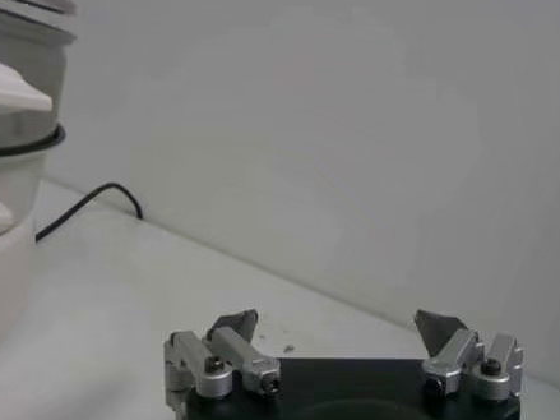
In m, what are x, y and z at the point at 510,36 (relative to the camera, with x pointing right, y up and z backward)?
(0.243, 0.183, -0.421)

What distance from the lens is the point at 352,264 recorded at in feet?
1.725

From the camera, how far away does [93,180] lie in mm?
640

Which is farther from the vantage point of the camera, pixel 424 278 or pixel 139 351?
pixel 424 278

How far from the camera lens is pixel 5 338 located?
0.326 m

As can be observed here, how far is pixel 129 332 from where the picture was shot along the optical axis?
1.212 ft

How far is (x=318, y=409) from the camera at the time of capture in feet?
0.435

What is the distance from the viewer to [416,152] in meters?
0.474

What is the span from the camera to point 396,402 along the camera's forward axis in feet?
0.444

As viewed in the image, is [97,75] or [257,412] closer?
[257,412]

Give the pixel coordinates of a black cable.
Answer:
(79,206)

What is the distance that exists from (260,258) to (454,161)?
0.276 m

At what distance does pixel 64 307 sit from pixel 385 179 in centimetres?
35.6

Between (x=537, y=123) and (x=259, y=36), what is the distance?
33.8 centimetres

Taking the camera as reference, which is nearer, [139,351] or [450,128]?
[139,351]

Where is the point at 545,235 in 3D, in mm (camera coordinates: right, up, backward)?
(298, -28, -441)

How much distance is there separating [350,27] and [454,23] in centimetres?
11.6

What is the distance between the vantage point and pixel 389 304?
518mm
